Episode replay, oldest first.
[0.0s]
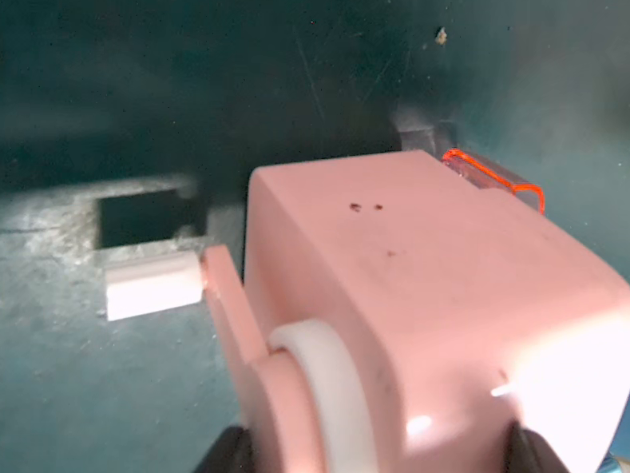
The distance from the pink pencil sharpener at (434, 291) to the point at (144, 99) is 7.2 centimetres.
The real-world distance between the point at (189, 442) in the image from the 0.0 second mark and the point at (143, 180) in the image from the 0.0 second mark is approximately 8.0 centimetres.
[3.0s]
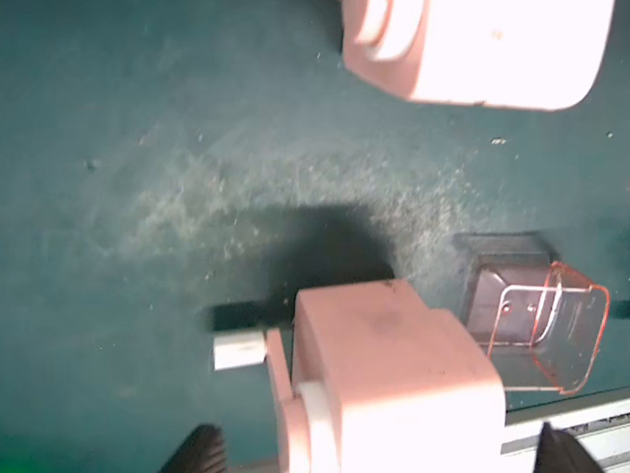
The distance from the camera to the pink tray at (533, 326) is 28.0 centimetres.
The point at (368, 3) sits 13.4 centimetres from the camera.
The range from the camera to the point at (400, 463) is 18.7 centimetres.
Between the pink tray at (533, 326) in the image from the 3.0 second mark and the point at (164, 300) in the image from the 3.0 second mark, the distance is 18.4 centimetres.
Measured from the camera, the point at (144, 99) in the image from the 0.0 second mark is 11.8 centimetres away.
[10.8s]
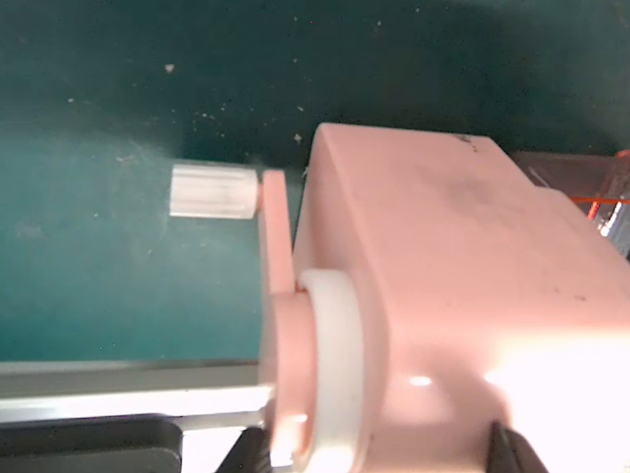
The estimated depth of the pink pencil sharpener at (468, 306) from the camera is 9.0 centimetres.
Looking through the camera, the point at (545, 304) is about 9.3 centimetres away.
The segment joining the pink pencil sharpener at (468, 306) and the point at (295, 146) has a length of 6.6 centimetres.
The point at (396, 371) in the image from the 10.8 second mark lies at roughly 8.7 centimetres from the camera.
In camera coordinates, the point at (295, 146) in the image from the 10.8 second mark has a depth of 13.9 centimetres.
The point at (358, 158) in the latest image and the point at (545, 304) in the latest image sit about 5.1 centimetres from each other.
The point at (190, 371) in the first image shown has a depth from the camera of 15.8 centimetres.
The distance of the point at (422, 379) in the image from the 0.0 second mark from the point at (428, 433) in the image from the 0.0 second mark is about 0.8 centimetres.
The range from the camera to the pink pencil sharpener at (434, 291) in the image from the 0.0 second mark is 9.2 centimetres.
